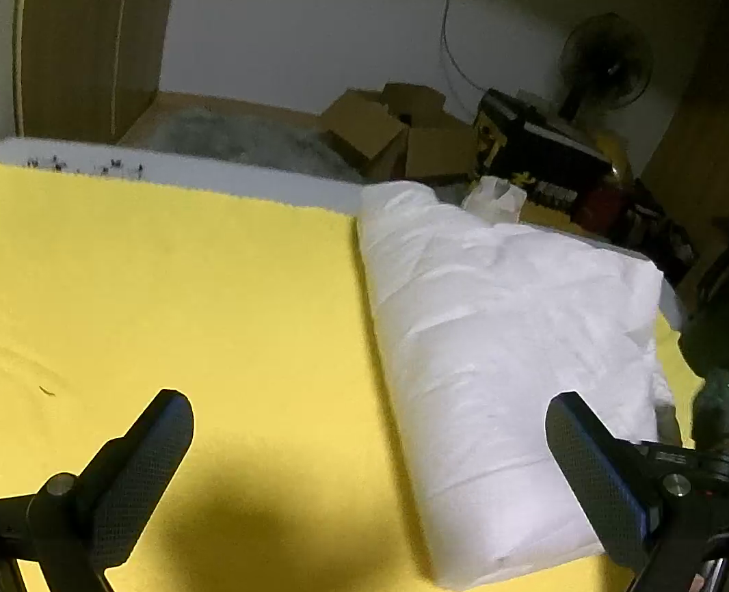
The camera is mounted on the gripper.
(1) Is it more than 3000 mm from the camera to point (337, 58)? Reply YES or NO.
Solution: NO
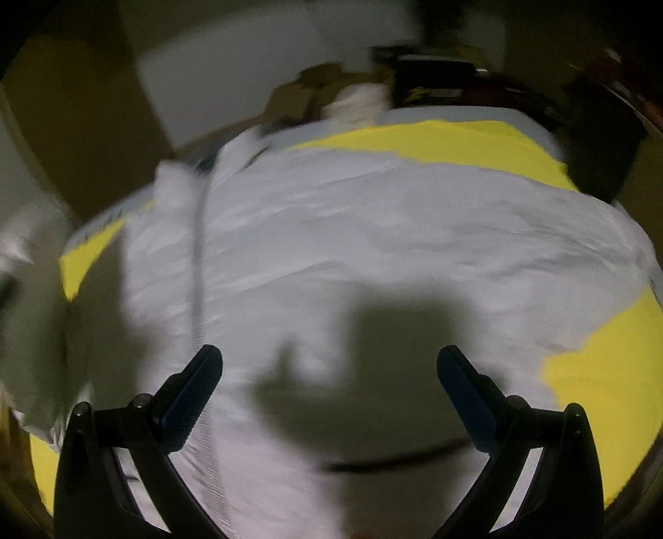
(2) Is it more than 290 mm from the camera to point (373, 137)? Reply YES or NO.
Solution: YES
